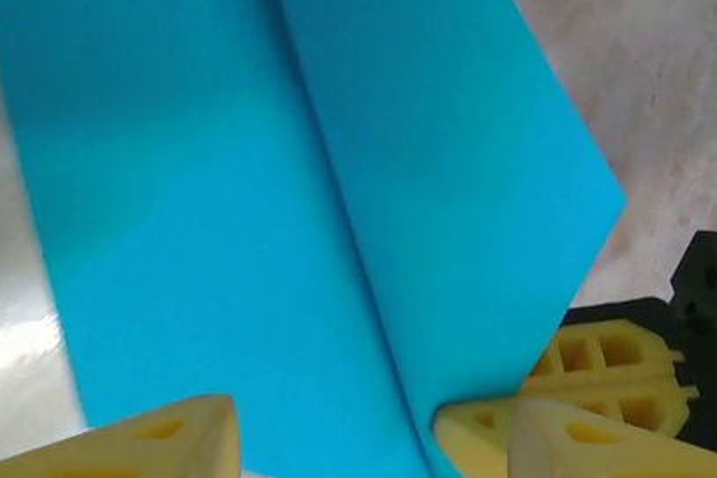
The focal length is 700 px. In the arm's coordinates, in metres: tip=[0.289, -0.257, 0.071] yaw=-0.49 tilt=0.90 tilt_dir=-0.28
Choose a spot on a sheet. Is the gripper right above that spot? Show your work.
Sheet: at (170, 173)
Where the gripper would land: (139, 308)
Offset right in the image ≈ 0.009 m
Offset up in the image ≈ 0.024 m
Image right, in the arm's axes = (cos(yaw), sin(yaw)) = (cos(-0.49), sin(-0.49)) = (0.882, -0.471)
Image up, in the arm's axes = (-sin(yaw), cos(yaw)) = (0.471, 0.882)
Move = offset right · image right + offset up · image up = 0.009 · (0.882, -0.471) + 0.024 · (0.471, 0.882) = (0.019, 0.017) m
New position = tip + move = (0.289, -0.257) + (0.019, 0.017) = (0.308, -0.240) m
Length of the move = √(0.019² + 0.017²) = 0.025 m
Lined up (within 0.02 m)? 0.025 ≥ 0.02, so no
